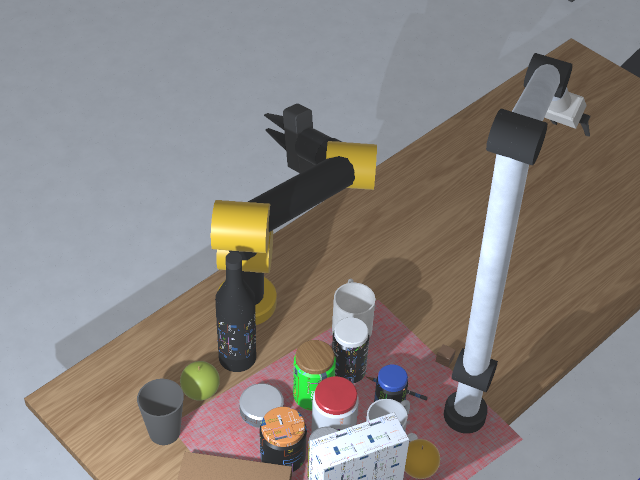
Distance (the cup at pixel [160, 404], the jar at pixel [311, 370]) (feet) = 1.0
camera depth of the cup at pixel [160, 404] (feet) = 7.1
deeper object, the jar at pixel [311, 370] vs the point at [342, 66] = point at [342, 66]
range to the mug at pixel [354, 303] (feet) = 7.7
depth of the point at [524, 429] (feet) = 9.8
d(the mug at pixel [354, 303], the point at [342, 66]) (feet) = 5.9
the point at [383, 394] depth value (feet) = 7.1
